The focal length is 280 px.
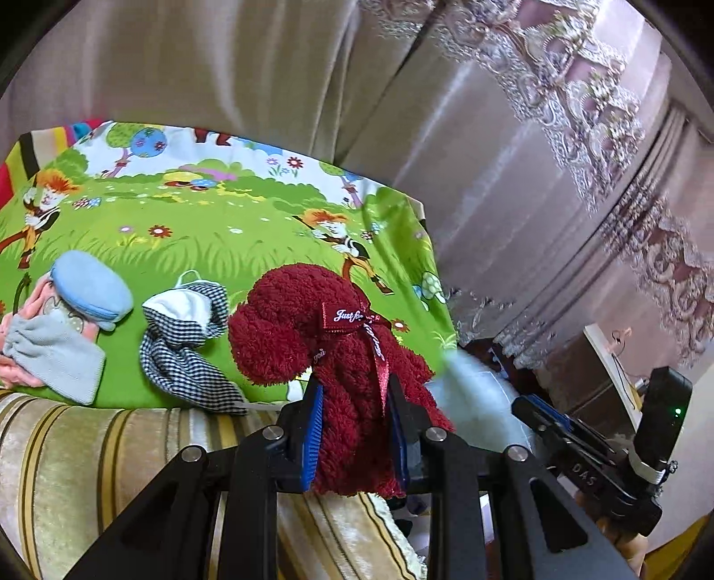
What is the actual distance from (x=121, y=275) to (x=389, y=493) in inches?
13.97

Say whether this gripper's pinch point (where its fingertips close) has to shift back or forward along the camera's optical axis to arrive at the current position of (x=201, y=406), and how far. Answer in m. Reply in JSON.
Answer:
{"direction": "forward", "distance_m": 0.050}

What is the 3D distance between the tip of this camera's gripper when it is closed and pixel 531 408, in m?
0.164

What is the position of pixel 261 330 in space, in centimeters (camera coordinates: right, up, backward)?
(-3.7, -0.9, -10.9)

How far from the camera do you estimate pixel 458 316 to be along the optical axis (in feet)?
3.850

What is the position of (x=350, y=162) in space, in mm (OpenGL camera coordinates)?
(-4, 405, -689)

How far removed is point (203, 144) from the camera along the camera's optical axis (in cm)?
50.5

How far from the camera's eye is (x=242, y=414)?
194mm

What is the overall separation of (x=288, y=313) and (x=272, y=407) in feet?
0.442

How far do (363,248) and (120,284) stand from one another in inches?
17.15

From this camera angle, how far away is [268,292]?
11.5cm

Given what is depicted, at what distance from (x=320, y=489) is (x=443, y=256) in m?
0.930

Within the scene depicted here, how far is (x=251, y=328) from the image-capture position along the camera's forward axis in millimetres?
110

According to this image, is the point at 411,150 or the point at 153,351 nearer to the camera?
the point at 153,351

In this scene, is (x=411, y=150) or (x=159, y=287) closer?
(x=159, y=287)

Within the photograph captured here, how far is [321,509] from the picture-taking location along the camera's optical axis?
0.138 m

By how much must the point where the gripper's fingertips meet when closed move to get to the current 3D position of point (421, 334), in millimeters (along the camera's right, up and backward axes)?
(112, -8, -303)

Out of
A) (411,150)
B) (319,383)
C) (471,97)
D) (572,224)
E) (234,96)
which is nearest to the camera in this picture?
(319,383)

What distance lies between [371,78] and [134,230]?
1.897ft

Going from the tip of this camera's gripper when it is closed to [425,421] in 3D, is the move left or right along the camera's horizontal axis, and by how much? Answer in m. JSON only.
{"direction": "right", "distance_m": 0.026}

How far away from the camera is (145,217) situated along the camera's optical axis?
32.8 centimetres

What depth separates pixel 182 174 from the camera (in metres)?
0.456

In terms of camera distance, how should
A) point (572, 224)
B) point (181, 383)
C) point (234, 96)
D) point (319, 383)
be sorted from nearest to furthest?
point (319, 383), point (181, 383), point (234, 96), point (572, 224)

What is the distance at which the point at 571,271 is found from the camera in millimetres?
1214

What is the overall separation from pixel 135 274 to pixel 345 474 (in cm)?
33.2

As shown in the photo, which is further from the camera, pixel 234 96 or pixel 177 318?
pixel 234 96

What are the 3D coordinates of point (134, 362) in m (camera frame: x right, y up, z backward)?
(-0.211, -0.053, -0.202)
